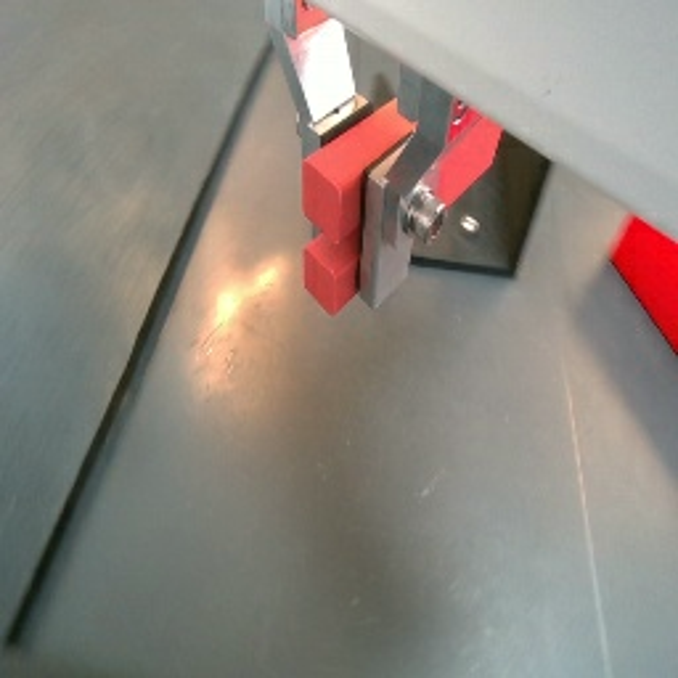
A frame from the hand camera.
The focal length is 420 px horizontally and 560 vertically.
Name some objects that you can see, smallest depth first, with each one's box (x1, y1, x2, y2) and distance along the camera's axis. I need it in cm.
red object: [305, 230, 360, 315], 13.6 cm
red object: [612, 217, 678, 352], 24.7 cm
black metal plate: [413, 132, 551, 275], 28.7 cm

